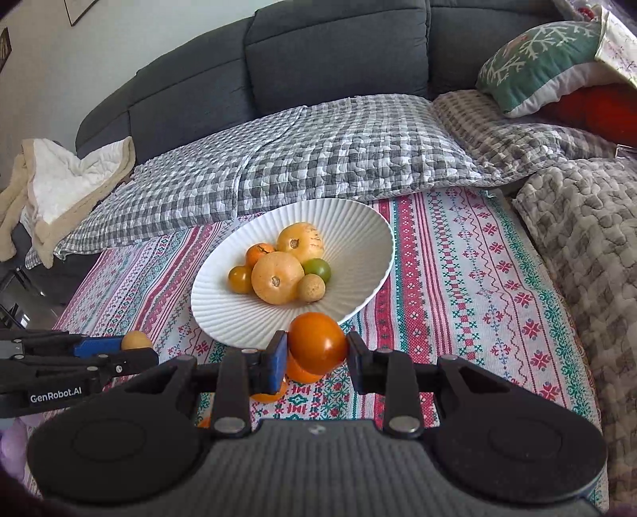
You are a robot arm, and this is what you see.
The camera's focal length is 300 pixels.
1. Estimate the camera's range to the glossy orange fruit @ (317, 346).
13.1 cm
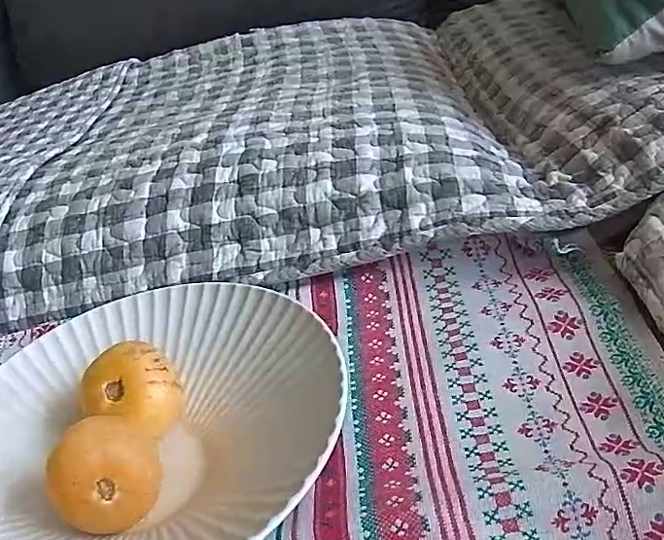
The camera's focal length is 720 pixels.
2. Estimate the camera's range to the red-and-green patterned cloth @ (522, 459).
29.0 cm
